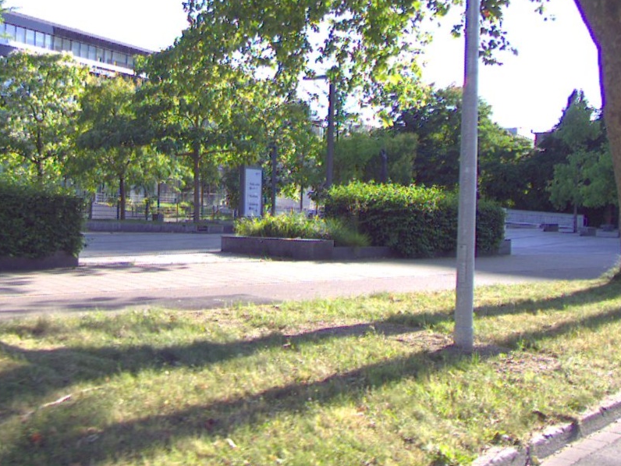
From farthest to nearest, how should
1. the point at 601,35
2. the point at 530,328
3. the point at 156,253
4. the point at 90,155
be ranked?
the point at 90,155 → the point at 156,253 → the point at 601,35 → the point at 530,328

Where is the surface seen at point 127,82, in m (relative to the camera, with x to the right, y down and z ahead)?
(-7.69, -6.17, 31.98)

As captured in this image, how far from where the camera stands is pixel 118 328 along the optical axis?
7.11 metres

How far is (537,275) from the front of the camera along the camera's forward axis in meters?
15.4

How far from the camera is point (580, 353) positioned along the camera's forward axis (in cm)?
788

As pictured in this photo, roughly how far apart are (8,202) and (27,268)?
110 cm

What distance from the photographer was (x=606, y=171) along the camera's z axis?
43638mm

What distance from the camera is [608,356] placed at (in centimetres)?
798

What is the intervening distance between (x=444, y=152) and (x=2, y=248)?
6868 cm

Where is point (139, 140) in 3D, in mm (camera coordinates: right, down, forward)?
(-6111, -3183, 27288)

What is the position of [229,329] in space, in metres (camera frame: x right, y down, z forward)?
(-0.78, 0.89, 7.47)

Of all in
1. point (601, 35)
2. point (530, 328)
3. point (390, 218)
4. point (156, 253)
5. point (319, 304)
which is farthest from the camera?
point (390, 218)

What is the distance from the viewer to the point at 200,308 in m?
8.53

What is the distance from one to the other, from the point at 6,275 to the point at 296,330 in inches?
210

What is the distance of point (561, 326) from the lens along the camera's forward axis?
9.02 meters

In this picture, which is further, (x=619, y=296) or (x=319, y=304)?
(x=619, y=296)

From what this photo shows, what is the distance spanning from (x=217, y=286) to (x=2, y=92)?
986 inches

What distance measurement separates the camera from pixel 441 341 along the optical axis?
7.82 meters

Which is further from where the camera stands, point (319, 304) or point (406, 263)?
point (406, 263)

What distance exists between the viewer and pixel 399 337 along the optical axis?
765cm

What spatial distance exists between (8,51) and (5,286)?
80.6ft

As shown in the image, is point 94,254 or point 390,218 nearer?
point 94,254

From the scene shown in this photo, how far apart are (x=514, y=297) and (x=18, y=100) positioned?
25224 mm
